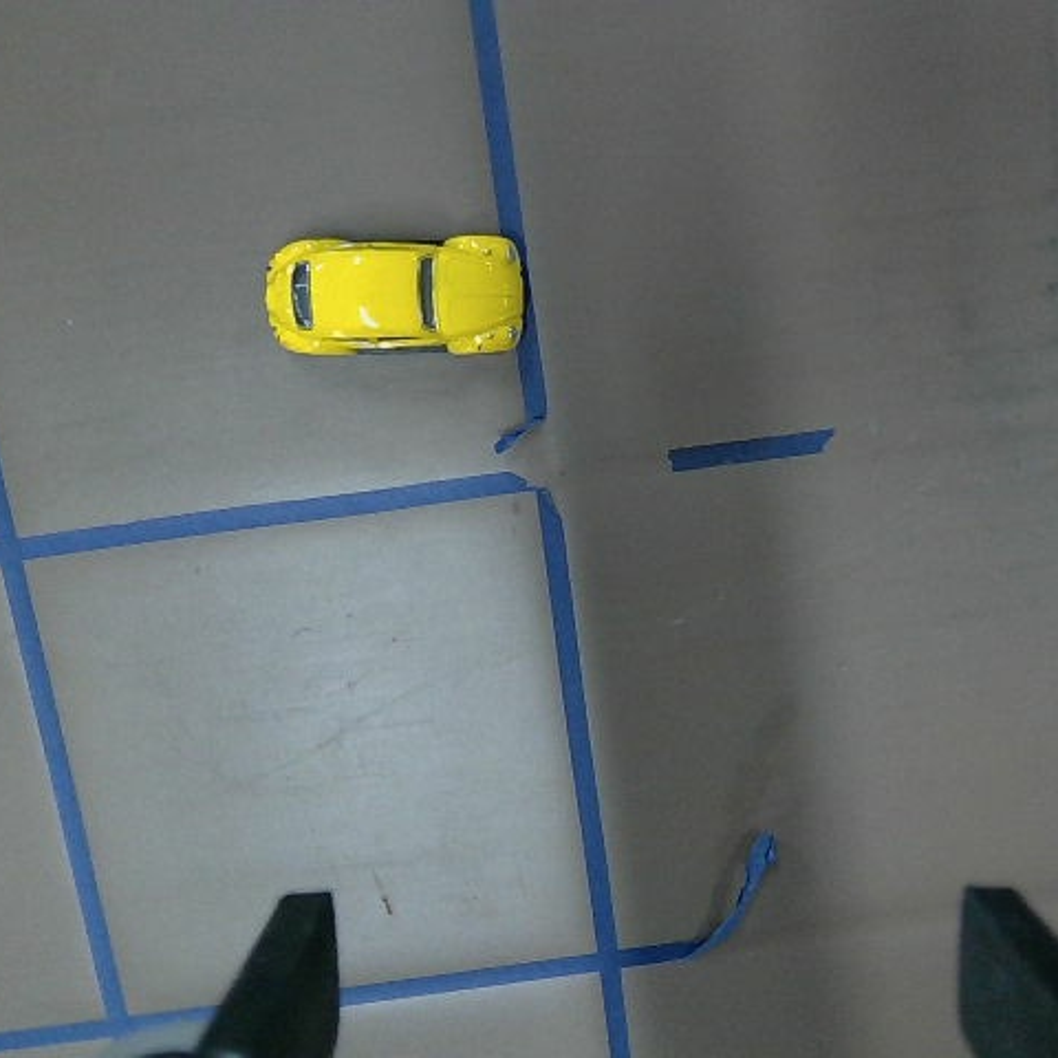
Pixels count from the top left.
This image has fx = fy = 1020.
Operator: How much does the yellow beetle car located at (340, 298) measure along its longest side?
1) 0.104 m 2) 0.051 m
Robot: 1)
